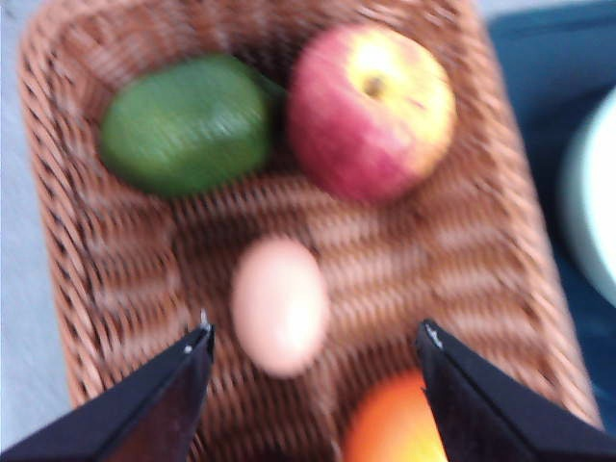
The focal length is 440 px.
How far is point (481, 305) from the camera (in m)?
0.208
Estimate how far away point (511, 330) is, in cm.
19.5
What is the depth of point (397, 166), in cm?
17.6
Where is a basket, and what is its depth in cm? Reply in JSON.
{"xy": [454, 254], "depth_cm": 21.7}
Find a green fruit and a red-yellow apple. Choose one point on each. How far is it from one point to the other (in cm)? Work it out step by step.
Green fruit: pixel (193, 125), depth ≈ 17.8 cm
Red-yellow apple: pixel (371, 122), depth ≈ 16.6 cm
Difference across the image ≈ 7.1 cm
Depth difference = 17.8 − 16.6 = 1.2 cm
Straight-line distance = √(difference across the image² + depth difference²) = √(7.1² + 1.2²) = 7.2 cm
